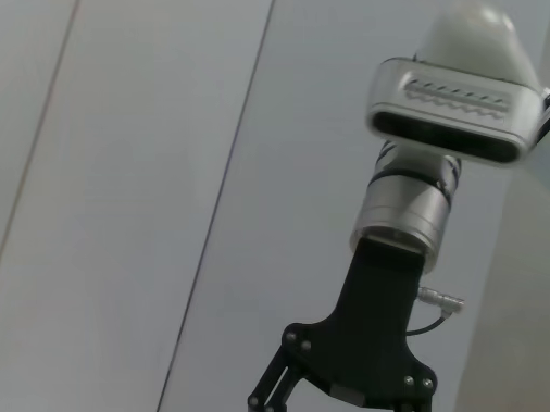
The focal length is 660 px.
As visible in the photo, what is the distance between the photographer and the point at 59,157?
1.992 feet

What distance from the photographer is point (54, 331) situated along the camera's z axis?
66.0cm

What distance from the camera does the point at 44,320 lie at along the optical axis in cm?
64.1

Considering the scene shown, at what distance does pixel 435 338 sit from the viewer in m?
0.857

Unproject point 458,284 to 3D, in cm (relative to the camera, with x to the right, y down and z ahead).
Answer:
(23.9, 10.2, 86.2)

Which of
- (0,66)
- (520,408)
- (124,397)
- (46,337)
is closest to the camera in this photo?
(0,66)

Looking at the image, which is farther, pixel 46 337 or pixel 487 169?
pixel 487 169

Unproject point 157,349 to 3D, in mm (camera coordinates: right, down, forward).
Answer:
(-154, 188, 868)

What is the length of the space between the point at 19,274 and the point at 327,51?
1.722ft

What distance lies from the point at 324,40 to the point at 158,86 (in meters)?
0.295

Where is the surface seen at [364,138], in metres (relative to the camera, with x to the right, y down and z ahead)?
(0.122, -0.092, 0.903)

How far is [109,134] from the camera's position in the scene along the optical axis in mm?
668

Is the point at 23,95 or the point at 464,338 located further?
the point at 464,338

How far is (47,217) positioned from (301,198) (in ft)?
1.268

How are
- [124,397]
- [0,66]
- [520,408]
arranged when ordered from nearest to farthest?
1. [0,66]
2. [124,397]
3. [520,408]

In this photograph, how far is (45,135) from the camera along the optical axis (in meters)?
0.583

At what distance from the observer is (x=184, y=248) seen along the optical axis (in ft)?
2.861

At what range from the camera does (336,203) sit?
90.0 cm

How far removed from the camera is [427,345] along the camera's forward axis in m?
0.856

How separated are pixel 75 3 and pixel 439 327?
1.907 ft

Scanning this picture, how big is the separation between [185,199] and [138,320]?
0.160 metres

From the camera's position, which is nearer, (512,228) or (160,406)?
(160,406)

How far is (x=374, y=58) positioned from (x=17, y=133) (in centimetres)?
52.2
